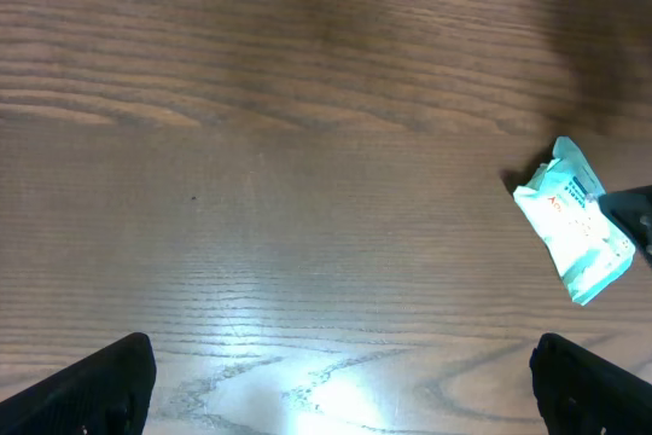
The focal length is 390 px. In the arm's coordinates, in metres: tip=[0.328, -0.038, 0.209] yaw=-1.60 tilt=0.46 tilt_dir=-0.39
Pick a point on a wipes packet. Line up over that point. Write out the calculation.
Wipes packet: pixel (591, 248)
Going straight down, the gripper lands at: (291, 253)
Offset right in the image ~ 0.255 m
Offset up in the image ~ 0.003 m
Image right, in the arm's axes = (cos(yaw), sin(yaw)) = (cos(-1.60), sin(-1.60)) = (-0.029, -1.000)
Image up, in the arm's axes = (-sin(yaw), cos(yaw)) = (1.000, -0.029)
Move = offset right * image right + offset up * image up = 0.255 * (-0.029, -1.000) + 0.003 * (1.000, -0.029) = (-0.004, -0.255) m
Goal = tip + move = (0.328, -0.038) + (-0.004, -0.255) = (0.324, -0.293) m
Distance to move = sqrt((-0.004)**2 + (-0.255)**2) = 0.255 m
Lined up already (within 0.02 m)? 0.255 >= 0.02, so no
